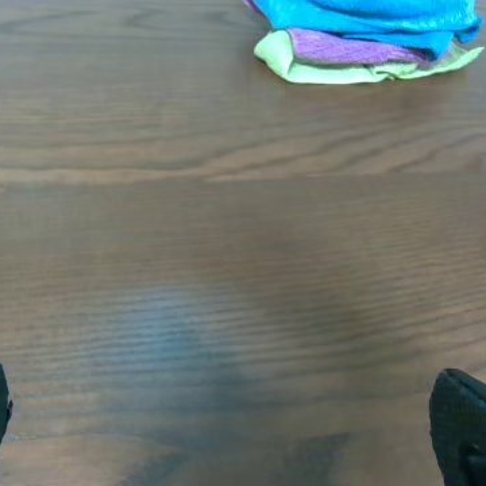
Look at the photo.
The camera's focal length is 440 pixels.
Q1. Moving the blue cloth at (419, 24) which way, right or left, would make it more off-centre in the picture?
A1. right

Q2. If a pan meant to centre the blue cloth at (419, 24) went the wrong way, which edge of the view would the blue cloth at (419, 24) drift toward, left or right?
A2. right

